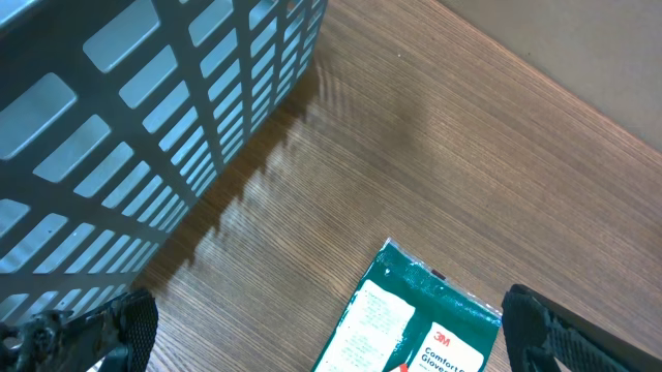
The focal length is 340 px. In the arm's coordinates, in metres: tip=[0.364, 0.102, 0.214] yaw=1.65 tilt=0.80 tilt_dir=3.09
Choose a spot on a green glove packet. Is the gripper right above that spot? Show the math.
Green glove packet: pixel (417, 327)
Spot straight below the gripper: (298, 302)
Offset right in the image ≈ 0.106 m
Offset up in the image ≈ -0.020 m
Image right, in the arm's axes = (cos(yaw), sin(yaw)) = (cos(1.65), sin(1.65)) = (-0.079, 0.997)
Image up, in the arm's axes = (-sin(yaw), cos(yaw)) = (-0.997, -0.079)
Move = offset right × image right + offset up × image up = 0.106 × (-0.079, 0.997) + (-0.020) × (-0.997, -0.079) = (0.012, 0.107) m
Target = tip + move = (0.364, 0.102) + (0.012, 0.107) = (0.376, 0.209) m
Length of the move = √(0.012² + 0.107²) = 0.108 m
Lined up (within 0.02 m)? 0.108 ≥ 0.02, so no
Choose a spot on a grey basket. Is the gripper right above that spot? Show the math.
Grey basket: pixel (146, 82)
Spot straight below the gripper: (298, 302)
Offset right in the image ≈ -0.070 m
Offset up in the image ≈ 0.079 m
Image right, in the arm's axes = (cos(yaw), sin(yaw)) = (cos(1.65), sin(1.65)) = (-0.079, 0.997)
Image up, in the arm's axes = (-sin(yaw), cos(yaw)) = (-0.997, -0.079)
Move = offset right × image right + offset up × image up = -0.070 × (-0.079, 0.997) + 0.079 × (-0.997, -0.079) = (-0.073, -0.076) m
Target = tip + move = (0.364, 0.102) + (-0.073, -0.076) = (0.291, 0.026) m
Length of the move = √((-0.073)² + (-0.076)²) = 0.105 m
Lined up (within 0.02 m)? 0.105 ≥ 0.02, so no
